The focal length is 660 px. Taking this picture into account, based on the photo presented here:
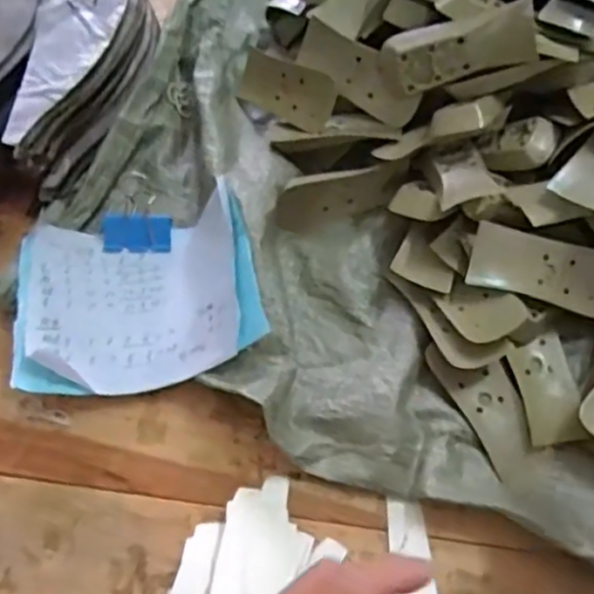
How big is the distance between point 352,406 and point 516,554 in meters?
0.141

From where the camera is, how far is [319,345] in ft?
1.576

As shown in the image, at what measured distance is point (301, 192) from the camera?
507 millimetres

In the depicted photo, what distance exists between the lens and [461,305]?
453mm

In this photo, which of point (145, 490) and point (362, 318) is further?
point (362, 318)

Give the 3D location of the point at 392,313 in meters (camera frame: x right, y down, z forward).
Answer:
(0.071, 0.012, 0.483)

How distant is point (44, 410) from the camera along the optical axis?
459mm

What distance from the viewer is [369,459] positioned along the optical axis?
1.378 feet

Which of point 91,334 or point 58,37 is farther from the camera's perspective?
point 58,37

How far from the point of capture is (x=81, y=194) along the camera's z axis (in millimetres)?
518

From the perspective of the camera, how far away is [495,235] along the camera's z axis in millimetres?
449

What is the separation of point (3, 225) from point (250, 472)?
292 mm

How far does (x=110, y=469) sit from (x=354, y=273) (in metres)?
0.223

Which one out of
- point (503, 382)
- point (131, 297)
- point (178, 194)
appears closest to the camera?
point (503, 382)

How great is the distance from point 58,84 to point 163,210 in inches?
4.59

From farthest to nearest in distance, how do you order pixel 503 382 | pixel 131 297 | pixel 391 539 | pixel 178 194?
1. pixel 178 194
2. pixel 131 297
3. pixel 503 382
4. pixel 391 539

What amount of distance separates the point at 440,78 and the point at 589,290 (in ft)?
0.611

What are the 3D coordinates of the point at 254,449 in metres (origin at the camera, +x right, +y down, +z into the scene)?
(-0.029, 0.104, 0.443)

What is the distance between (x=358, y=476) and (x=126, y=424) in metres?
0.162

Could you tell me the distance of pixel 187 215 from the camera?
1.745 feet

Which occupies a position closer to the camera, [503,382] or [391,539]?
[391,539]

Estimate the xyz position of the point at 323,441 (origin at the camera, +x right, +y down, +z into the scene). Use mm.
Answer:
(18, 98, 438)

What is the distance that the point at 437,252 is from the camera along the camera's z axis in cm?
46.3
